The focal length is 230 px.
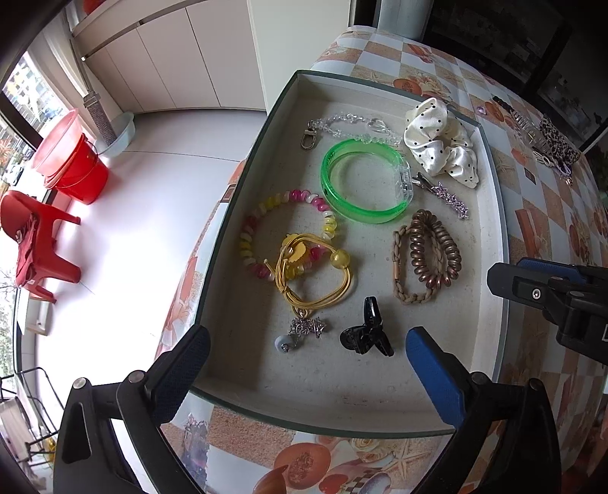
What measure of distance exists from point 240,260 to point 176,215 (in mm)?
839

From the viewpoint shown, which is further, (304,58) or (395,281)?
(304,58)

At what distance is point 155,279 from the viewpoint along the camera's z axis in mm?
761

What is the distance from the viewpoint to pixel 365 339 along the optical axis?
0.451 feet

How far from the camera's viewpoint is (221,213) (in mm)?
186

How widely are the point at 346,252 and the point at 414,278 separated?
2.25 inches

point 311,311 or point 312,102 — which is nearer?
point 311,311

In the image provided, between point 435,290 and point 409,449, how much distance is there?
135 mm

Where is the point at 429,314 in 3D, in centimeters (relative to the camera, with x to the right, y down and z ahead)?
(9.2, 4.1, 15.6)

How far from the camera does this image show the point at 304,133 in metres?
0.20

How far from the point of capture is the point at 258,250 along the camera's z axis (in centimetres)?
16.7

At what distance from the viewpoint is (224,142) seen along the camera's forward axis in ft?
2.95

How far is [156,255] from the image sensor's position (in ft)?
2.58

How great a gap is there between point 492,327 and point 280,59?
0.74 m

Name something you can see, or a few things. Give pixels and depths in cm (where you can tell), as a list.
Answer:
- clear bead chain (350, 125)
- tray (490, 213): 16.3 cm
- green bangle (365, 182)
- brown spiral hair tie (433, 251)
- pink-and-yellow bead bracelet (266, 228)
- polka-dot scrunchie (441, 144): 16.0 cm

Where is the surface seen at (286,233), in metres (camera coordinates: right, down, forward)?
(-0.015, -0.019, 0.170)

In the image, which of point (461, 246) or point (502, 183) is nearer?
point (461, 246)

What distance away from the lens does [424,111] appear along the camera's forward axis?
0.15m
